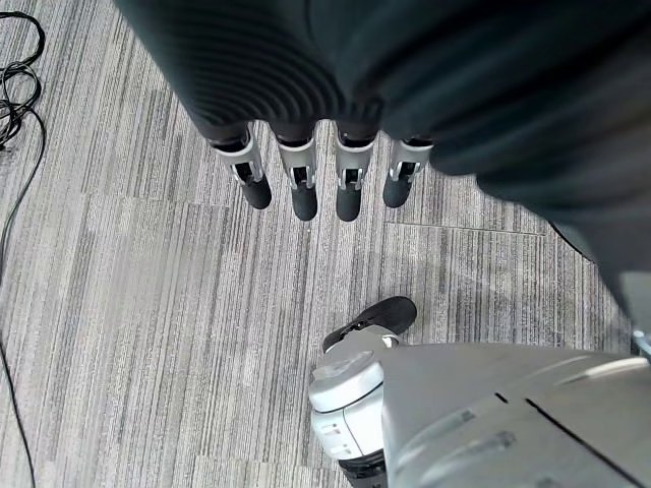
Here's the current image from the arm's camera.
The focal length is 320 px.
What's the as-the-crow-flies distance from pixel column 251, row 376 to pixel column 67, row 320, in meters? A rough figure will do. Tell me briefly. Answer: Between pixel column 251, row 376 and pixel column 67, row 320, the distance is 0.40 meters.
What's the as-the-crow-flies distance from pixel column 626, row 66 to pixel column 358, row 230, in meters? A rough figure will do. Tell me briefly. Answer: Between pixel column 626, row 66 and pixel column 358, row 230, the distance is 0.58 meters.
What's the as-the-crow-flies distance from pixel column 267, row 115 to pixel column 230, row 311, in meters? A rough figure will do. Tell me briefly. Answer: Between pixel column 267, row 115 and pixel column 230, row 311, the distance is 0.60 meters.
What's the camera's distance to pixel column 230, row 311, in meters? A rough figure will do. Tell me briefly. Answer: Pixel column 230, row 311 has a depth from the camera of 0.63 meters.
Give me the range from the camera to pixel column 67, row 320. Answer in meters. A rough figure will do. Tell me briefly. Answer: From the lens, pixel column 67, row 320 is about 0.65 meters away.
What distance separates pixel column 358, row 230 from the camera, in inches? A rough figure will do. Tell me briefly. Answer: Looking through the camera, pixel column 358, row 230 is about 25 inches away.
